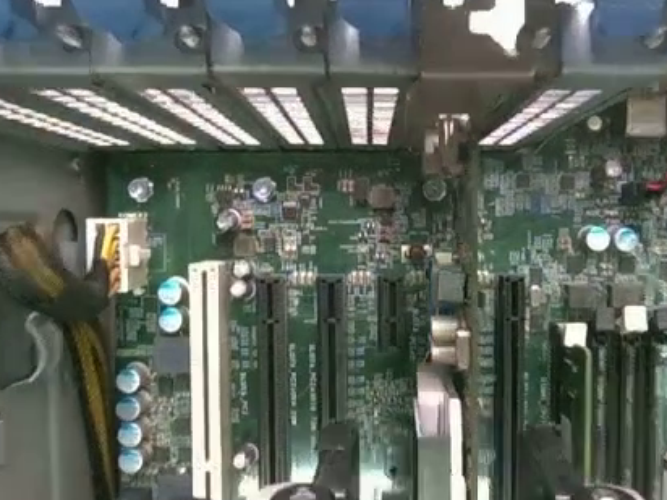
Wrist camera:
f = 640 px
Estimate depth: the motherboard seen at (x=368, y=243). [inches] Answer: 8.7 inches
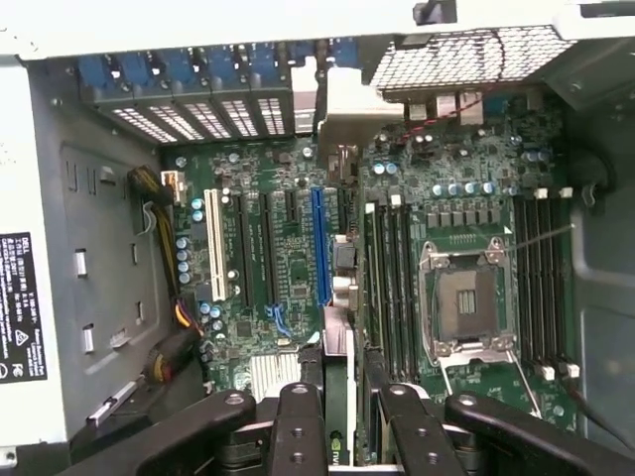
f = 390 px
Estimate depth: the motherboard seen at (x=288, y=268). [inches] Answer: 12.3 inches
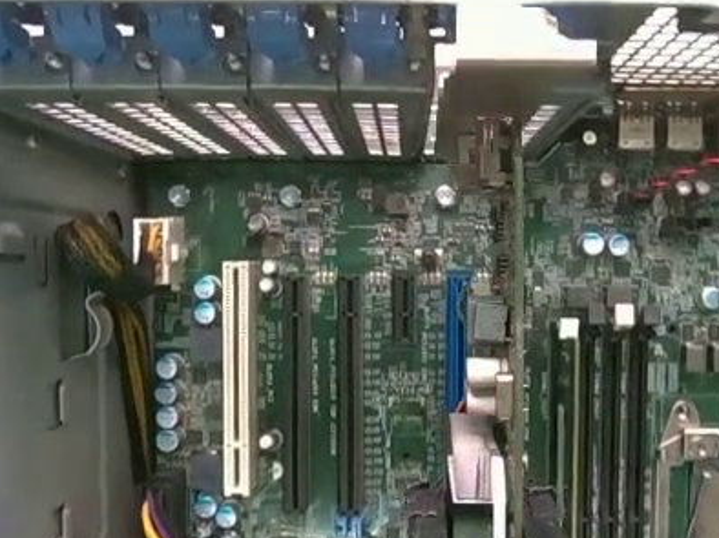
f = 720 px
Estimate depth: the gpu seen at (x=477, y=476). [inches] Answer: 5.3 inches
